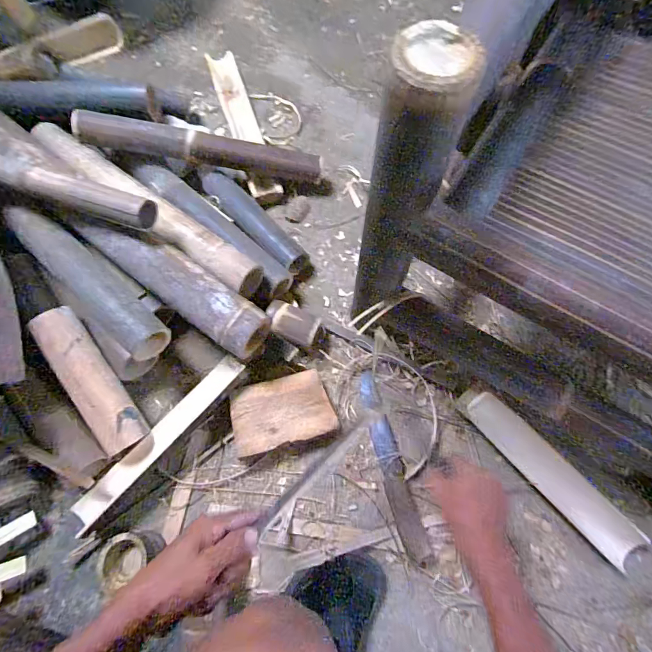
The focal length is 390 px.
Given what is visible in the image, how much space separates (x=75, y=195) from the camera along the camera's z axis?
61.9 cm

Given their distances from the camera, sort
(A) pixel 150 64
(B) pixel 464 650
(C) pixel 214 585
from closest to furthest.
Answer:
(C) pixel 214 585, (B) pixel 464 650, (A) pixel 150 64

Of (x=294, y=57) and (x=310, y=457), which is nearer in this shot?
(x=310, y=457)

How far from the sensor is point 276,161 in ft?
2.709

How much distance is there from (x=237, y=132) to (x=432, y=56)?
70.3cm

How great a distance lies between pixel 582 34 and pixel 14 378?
101.3 centimetres

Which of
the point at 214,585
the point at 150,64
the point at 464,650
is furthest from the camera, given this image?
the point at 150,64

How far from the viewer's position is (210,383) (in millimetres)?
662

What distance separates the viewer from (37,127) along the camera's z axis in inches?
31.20

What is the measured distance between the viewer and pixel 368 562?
1.939ft

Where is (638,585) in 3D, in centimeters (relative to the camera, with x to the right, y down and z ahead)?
(46.8, 38.8, 58.4)

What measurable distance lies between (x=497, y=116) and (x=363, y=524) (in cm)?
77.9

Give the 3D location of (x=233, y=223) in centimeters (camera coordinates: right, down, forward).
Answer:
(-18.6, -20.7, 78.4)

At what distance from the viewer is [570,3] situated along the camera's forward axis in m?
0.601

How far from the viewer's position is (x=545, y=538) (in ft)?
2.003

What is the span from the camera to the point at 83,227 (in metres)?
0.651

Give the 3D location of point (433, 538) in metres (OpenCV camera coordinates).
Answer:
(0.168, 0.332, 0.610)

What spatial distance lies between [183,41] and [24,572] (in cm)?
121.7

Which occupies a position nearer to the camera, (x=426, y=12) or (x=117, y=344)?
(x=117, y=344)

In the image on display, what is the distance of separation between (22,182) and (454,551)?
88.9 cm

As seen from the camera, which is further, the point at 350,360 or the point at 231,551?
the point at 350,360

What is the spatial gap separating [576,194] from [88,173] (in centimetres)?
97.7

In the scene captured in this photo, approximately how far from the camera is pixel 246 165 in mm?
822
